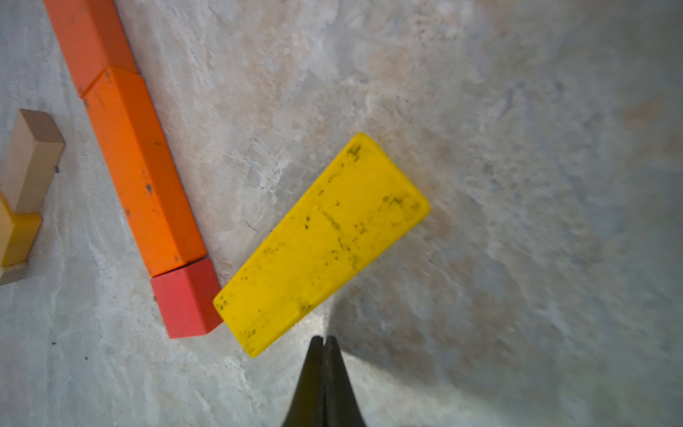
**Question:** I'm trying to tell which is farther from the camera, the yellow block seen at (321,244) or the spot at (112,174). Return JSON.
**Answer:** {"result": "spot at (112,174)"}

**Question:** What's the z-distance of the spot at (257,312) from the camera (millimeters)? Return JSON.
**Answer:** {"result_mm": 95}

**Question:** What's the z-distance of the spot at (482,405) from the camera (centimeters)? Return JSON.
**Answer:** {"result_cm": 8.3}

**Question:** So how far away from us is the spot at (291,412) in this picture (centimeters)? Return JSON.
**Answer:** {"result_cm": 6.1}

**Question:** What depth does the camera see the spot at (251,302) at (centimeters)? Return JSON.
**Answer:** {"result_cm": 9.6}

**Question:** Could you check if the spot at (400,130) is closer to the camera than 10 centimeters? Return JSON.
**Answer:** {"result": true}

